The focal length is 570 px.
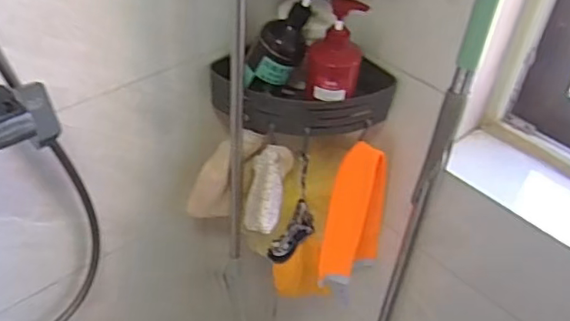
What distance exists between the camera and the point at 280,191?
2.992 ft

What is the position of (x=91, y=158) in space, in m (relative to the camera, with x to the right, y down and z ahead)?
(-0.278, -0.001, 0.812)

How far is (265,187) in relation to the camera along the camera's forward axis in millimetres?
886

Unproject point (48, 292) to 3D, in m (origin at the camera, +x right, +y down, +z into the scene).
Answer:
(-0.378, 0.212, 0.892)

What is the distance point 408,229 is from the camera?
36.20 inches

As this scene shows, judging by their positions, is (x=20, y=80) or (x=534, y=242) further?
(x=534, y=242)

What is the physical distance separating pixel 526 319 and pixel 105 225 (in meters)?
0.686

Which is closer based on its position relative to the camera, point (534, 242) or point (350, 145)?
point (534, 242)

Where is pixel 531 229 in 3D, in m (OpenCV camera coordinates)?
(0.355, 0.101, 0.832)

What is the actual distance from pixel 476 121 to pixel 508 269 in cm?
24.6

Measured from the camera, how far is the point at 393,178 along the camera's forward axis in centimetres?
93.5

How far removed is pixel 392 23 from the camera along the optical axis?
88.9cm

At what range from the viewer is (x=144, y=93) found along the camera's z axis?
824mm

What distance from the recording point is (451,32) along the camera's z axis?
2.505 feet

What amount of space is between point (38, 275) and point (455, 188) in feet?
2.165

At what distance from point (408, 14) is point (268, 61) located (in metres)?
0.216

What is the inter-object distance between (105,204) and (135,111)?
6.34 inches

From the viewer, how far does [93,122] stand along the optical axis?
2.573ft

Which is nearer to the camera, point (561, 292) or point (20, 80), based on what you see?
point (20, 80)

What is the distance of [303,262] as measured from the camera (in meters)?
0.998

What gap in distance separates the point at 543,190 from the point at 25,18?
0.885m
